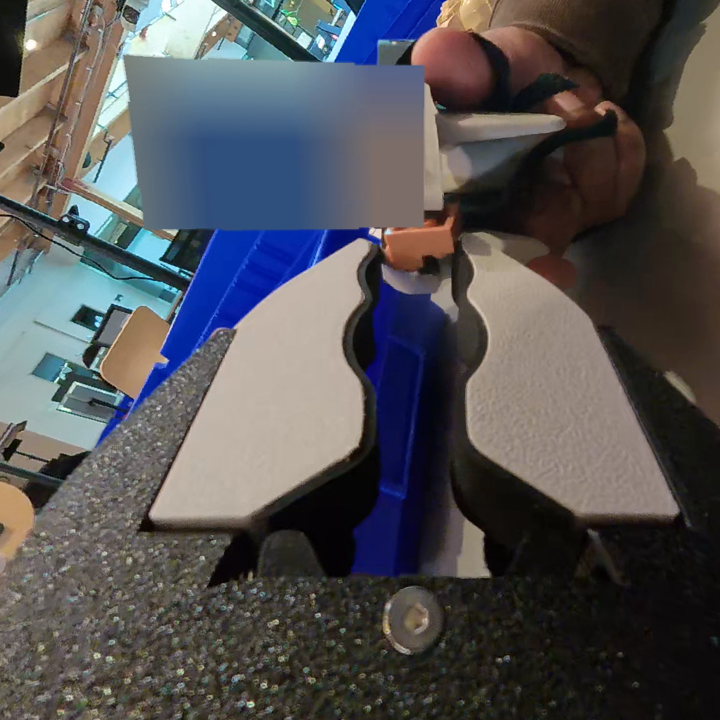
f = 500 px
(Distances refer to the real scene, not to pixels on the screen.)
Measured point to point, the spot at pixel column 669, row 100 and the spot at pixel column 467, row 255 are 19.9 centimeters apart.
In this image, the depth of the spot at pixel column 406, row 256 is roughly 12.1 centimeters.
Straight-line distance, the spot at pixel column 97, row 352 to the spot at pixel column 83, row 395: 32.6 centimeters.
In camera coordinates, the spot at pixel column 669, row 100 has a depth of 21.6 centimeters.
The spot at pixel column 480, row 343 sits 9.3 centimeters from the camera.
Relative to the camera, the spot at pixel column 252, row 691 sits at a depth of 5.2 centimeters.
